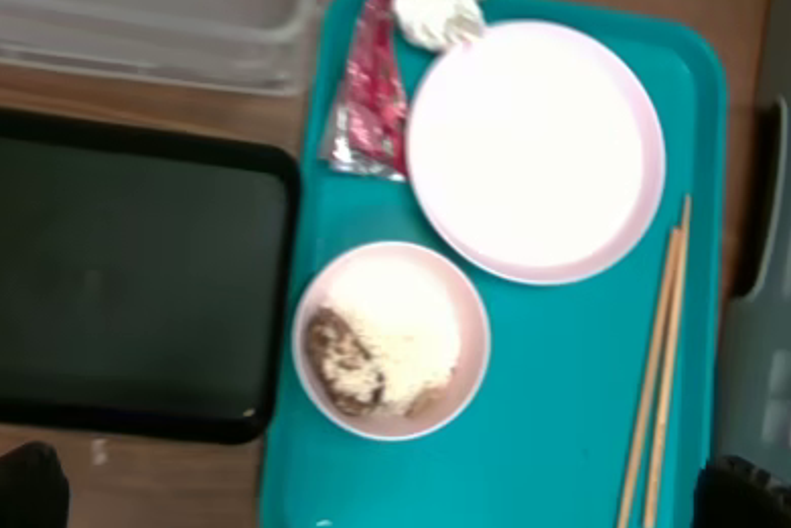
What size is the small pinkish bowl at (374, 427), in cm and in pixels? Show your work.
Actual size ≈ 12.1 cm
Edge pixels: (391, 242), (391, 439)
Apparent size = 439 − 242 = 197 px
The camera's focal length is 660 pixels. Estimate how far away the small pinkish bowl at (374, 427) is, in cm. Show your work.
Depth = focal length × actual size / apparent size = 660 × 12.1 / 197 = 40.5 cm
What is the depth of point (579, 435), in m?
0.460
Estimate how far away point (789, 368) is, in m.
0.418
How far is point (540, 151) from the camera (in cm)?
47.5
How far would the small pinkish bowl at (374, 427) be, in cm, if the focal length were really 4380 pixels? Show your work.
Depth = focal length × actual size / apparent size = 4380 × 12.1 / 197 = 269.0 cm
